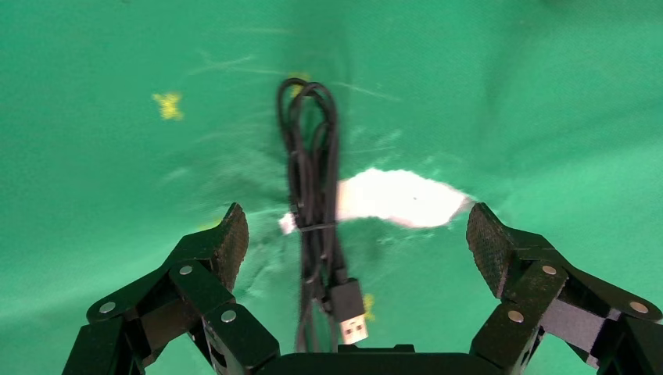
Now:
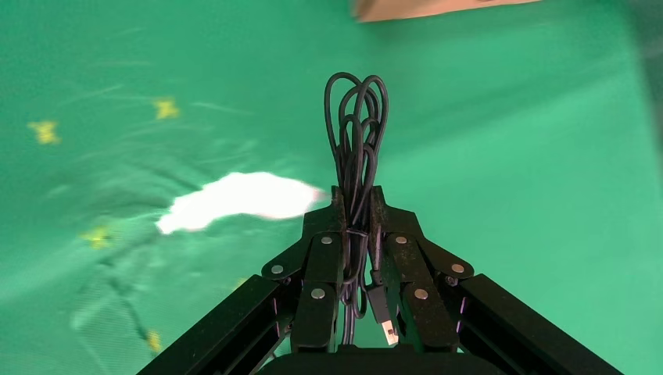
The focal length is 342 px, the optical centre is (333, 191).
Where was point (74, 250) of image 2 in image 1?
hidden
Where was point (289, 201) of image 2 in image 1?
[432, 208]
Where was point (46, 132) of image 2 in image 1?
[170, 106]
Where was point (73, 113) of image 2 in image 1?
[200, 86]
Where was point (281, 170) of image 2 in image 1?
[426, 170]
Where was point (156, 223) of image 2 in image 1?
[278, 221]
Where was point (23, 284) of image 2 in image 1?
[133, 275]
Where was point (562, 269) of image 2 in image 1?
out of view
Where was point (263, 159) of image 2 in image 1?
[407, 155]
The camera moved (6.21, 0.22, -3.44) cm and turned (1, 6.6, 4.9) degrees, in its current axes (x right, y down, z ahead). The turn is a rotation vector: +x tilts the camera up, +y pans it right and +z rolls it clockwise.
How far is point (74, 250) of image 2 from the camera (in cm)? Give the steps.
In image 1: hidden, so can't triangulate
Depth ≈ 20.4 cm
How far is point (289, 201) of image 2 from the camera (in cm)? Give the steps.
In image 1: (432, 208)
Lens distortion: small
With the camera's turn undone = (432, 208) rotated by (-1, -6.6, -4.9) degrees = (392, 207)
Parallax in x = 392 - 289 = 103 px
Pixels from centre = 392 - 333 = 59 px
Depth = (focal length * move right - pixels from centre * move ahead) / parallax = (342 * 6.21 - 59 * (-3.44)) / 103 = (2123.82 - (-202.96)) / 103 = 2326.78 / 103 = 22.6 cm
